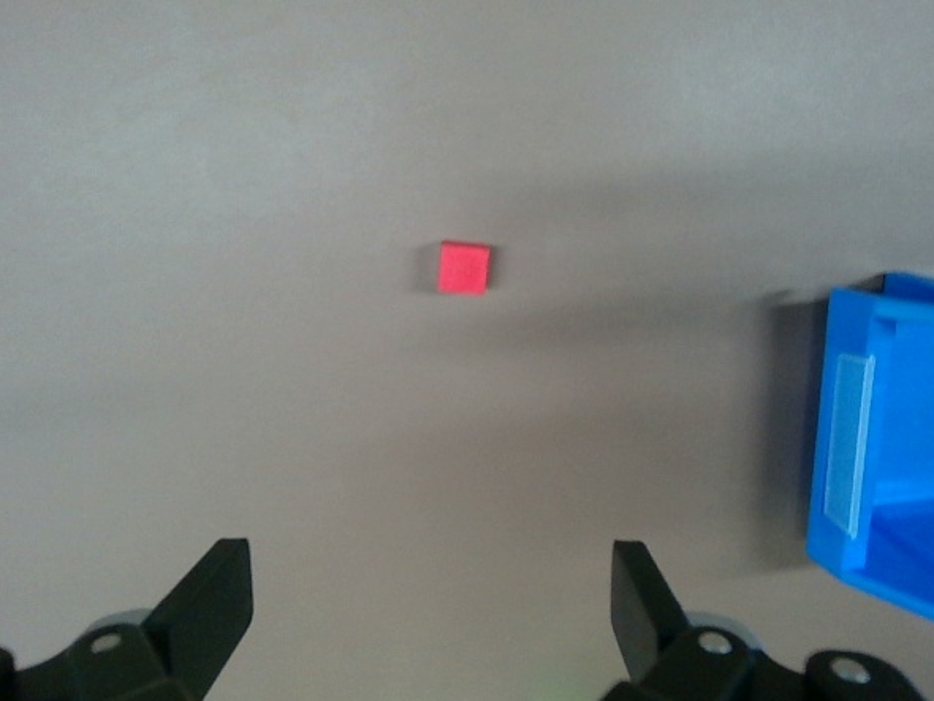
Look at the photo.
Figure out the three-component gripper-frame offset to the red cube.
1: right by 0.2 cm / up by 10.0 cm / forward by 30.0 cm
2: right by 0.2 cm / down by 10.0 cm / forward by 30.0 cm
1
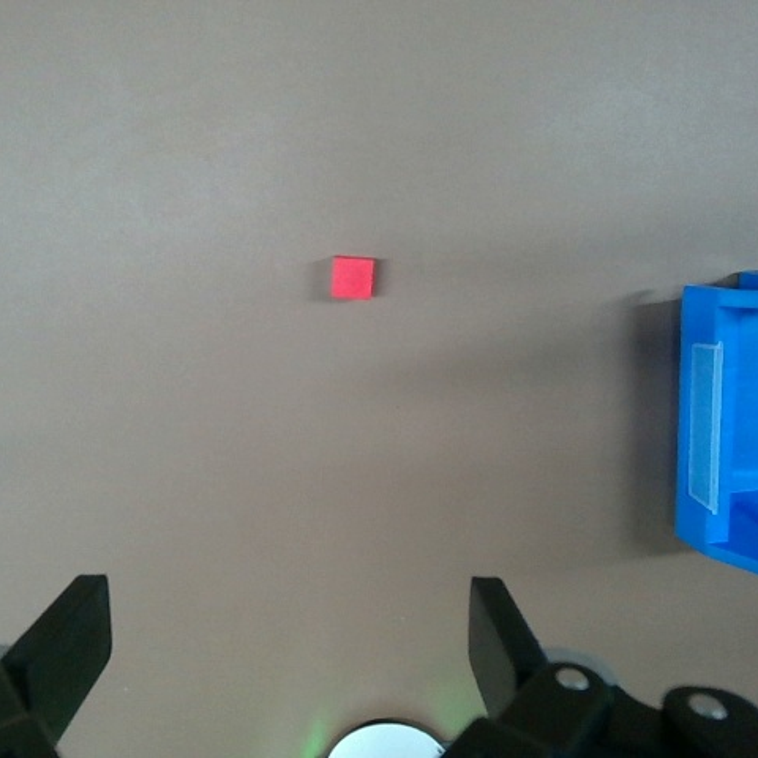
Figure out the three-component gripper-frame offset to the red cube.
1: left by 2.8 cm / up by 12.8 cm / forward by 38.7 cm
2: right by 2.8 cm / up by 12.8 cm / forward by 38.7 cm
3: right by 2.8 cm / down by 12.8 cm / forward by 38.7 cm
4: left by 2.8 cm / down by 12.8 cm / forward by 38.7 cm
2
